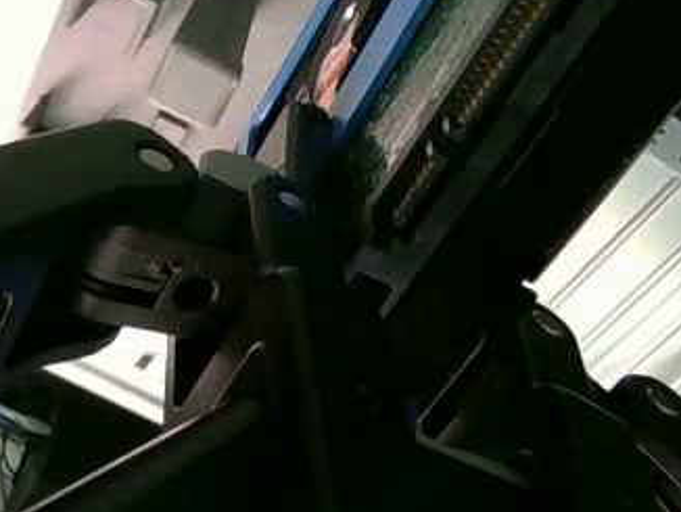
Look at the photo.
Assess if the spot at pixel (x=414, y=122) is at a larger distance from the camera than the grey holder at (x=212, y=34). no
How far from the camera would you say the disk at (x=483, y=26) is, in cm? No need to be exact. It's about 11 centimetres away.
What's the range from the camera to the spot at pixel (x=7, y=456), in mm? About 1484 millimetres.
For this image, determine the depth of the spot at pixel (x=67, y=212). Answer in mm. Roughly 95 millimetres from the viewpoint.
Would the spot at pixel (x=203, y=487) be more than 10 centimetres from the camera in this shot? no
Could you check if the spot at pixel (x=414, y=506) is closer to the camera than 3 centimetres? no
